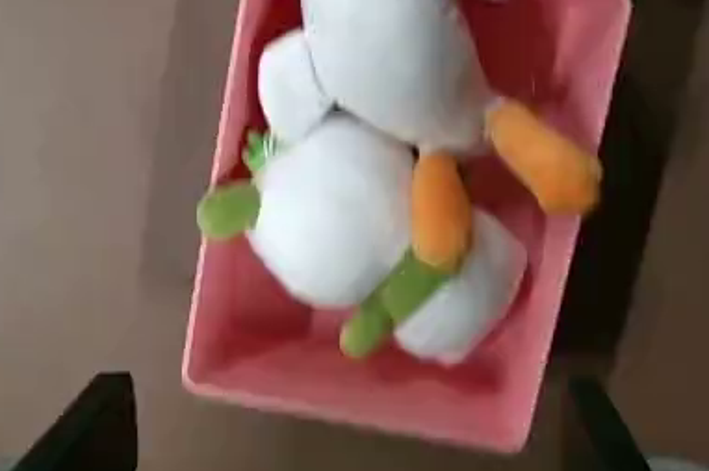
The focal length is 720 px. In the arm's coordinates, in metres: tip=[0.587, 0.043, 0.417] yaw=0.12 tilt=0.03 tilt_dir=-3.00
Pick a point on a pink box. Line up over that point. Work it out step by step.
Pink box: pixel (264, 353)
Spot straight below the gripper: (395, 153)
Gap right in the picture ≈ -0.102 m
Gap up in the picture ≈ -0.157 m
Picture right, in the arm's axes = (cos(yaw), sin(yaw)) = (cos(0.12), sin(0.12)) = (0.993, 0.120)
Picture up, in the arm's axes = (-sin(yaw), cos(yaw)) = (-0.120, 0.993)
Move = gap right × picture right + gap up × picture up = -0.102 × (0.993, 0.120) + (-0.157) × (-0.120, 0.993) = (-0.082, -0.168) m
Goal = tip + move = (0.587, 0.043) + (-0.082, -0.168) = (0.505, -0.125) m
Distance to move = √((-0.082)² + (-0.168)²) = 0.187 m
Lined up to begin with (within 0.02 m)? 0.187 ≥ 0.02, so no
